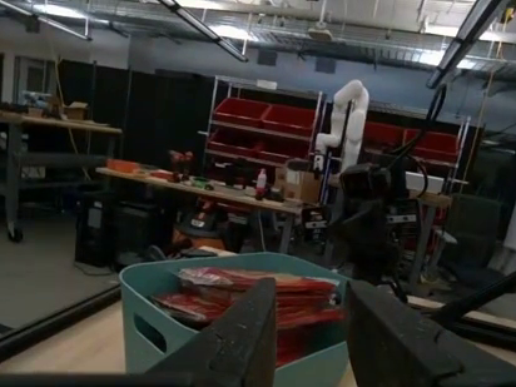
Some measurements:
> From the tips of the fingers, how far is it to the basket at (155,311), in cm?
26 cm.
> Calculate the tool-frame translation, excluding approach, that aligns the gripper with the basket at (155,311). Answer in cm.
Left 11 cm; down 12 cm.
